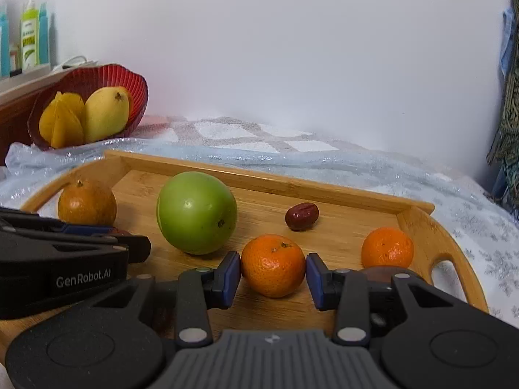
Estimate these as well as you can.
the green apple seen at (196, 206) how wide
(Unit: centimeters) 5.8 centimeters.
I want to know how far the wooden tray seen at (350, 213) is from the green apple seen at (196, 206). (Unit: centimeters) 15.6 centimeters.
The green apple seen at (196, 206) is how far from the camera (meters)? 0.168 meters.
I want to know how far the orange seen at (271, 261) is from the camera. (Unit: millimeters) 135 millimeters.
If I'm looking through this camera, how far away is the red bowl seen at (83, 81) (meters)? 0.393 meters.
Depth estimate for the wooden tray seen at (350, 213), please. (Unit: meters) 0.261 meters.
